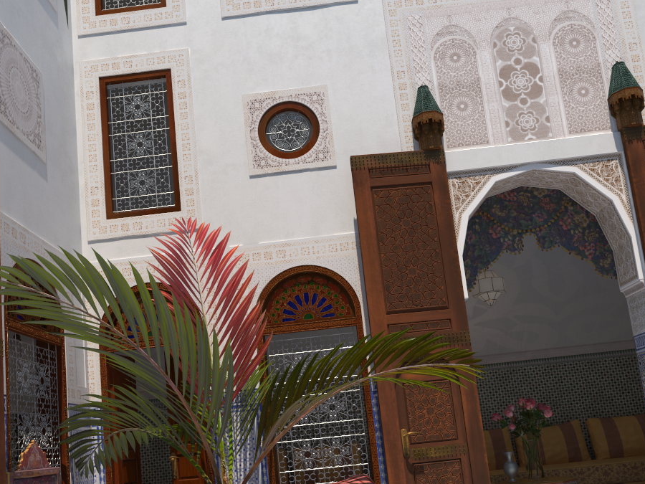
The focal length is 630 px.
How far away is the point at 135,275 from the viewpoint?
2.38m

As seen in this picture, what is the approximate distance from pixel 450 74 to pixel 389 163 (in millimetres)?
751

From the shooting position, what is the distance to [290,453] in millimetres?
5697

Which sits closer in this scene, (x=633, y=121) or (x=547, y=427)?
(x=633, y=121)

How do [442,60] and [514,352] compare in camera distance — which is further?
[514,352]

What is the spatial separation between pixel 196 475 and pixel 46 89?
7.93 feet

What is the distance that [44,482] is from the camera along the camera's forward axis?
8.97 feet

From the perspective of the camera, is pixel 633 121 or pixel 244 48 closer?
pixel 633 121

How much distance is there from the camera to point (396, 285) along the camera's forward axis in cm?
371

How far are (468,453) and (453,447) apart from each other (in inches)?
3.6

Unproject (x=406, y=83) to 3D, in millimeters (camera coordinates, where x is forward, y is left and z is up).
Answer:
(4202, -531, 984)

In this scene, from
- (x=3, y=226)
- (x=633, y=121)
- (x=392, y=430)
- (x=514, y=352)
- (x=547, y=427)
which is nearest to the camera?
(x=3, y=226)

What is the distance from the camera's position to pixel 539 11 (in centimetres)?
432

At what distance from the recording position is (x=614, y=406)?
5748mm

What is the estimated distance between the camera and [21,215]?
3200 mm

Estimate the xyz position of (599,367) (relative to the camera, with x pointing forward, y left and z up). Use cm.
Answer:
(586, -261, -118)

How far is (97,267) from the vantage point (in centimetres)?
389

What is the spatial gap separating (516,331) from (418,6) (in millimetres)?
3117

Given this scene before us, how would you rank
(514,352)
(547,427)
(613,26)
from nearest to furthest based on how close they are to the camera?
(613,26) → (547,427) → (514,352)

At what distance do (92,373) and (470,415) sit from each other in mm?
2251

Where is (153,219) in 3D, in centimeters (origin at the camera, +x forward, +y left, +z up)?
(398, 105, 13)

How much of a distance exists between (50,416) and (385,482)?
1905mm

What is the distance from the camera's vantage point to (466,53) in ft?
13.9
